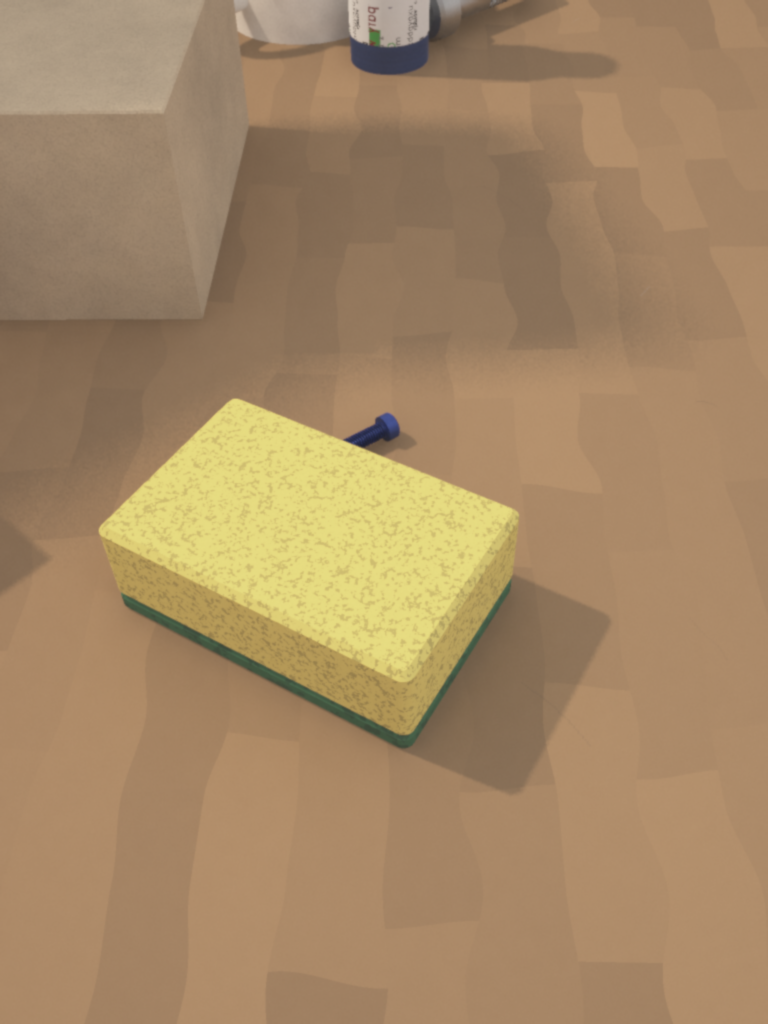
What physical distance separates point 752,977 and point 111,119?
312mm

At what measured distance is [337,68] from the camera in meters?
0.542

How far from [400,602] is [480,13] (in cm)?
46.4

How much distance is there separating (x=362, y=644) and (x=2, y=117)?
0.728ft

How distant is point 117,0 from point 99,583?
0.791 feet

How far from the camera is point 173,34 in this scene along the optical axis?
370 millimetres

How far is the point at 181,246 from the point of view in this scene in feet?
1.203

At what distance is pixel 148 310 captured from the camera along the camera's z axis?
1.274 ft

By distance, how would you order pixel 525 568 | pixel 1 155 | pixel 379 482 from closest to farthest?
pixel 379 482 < pixel 525 568 < pixel 1 155

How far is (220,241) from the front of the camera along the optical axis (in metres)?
0.427

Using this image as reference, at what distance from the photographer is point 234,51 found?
1.501 ft

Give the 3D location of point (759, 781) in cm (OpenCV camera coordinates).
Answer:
(9.7, 6.9, 25.6)

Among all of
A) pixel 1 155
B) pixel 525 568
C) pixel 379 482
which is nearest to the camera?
pixel 379 482

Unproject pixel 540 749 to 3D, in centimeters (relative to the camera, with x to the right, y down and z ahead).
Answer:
(4.1, 6.3, 26.3)

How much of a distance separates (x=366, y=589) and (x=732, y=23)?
0.481m

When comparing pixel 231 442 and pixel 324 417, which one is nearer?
pixel 231 442

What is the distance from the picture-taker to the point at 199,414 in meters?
0.355

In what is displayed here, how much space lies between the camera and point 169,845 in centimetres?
24.8

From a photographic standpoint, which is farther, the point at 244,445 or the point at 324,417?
the point at 324,417

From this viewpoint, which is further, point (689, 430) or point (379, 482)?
point (689, 430)

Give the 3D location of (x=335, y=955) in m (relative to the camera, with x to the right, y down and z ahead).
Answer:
(-0.011, 0.102, 0.229)

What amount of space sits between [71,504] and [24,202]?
0.114m

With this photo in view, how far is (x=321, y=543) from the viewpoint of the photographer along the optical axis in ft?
0.876
